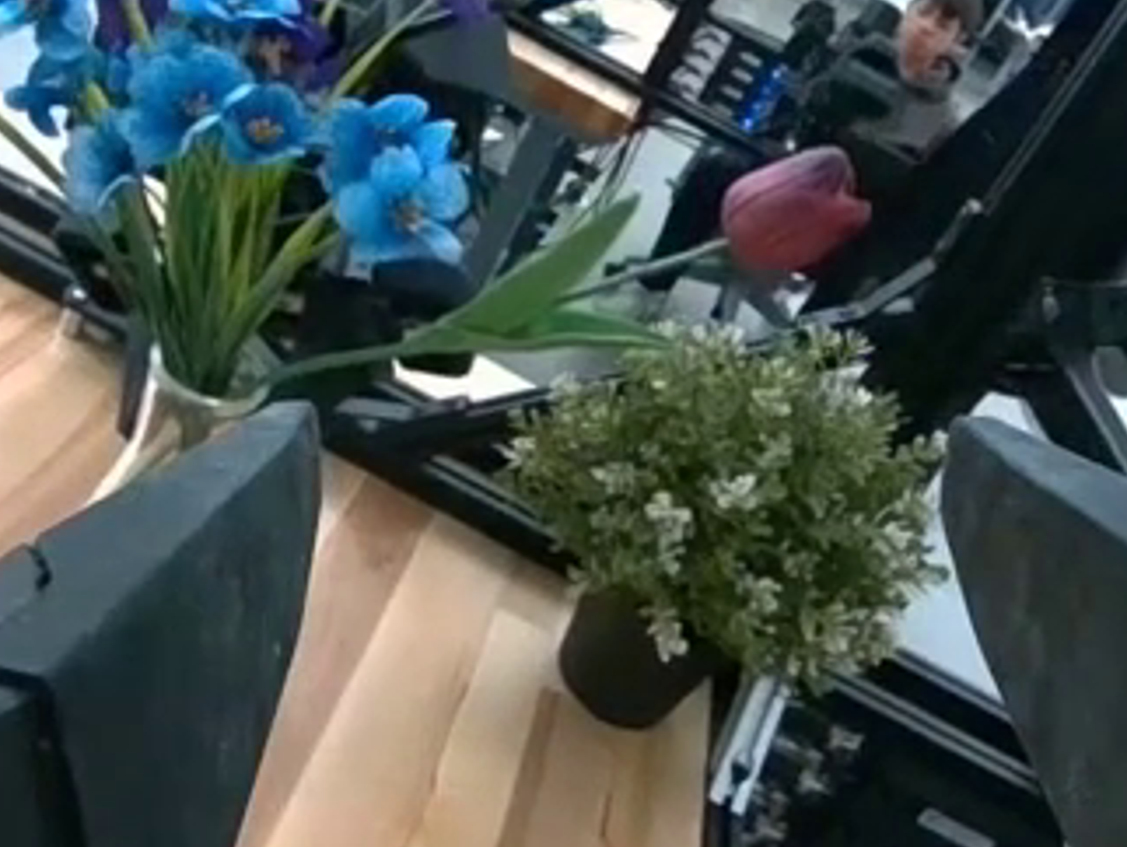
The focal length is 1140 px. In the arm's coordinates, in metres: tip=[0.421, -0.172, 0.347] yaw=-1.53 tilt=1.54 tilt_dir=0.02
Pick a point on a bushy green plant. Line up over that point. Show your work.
Bushy green plant: at (719, 477)
Where the gripper would land: below the image
Error right in the image ≈ 0.150 m
Error up in the image ≈ 0.320 m
Image right, in the arm's axes = (cos(yaw), sin(yaw)) = (cos(-1.53), sin(-1.53)) = (0.041, -0.999)
Image up, in the arm's axes = (-sin(yaw), cos(yaw)) = (0.999, 0.041)
Move = error right × image right + error up × image up = 0.150 × (0.041, -0.999) + 0.320 × (0.999, 0.041) = (0.326, -0.137) m
Target = tip + move = (0.421, -0.172) + (0.326, -0.137) = (0.747, -0.309) m
Distance to move = √(0.326² + (-0.137)²) = 0.354 m
Lined up to begin with (within 0.02 m)? 0.354 ≥ 0.02, so no
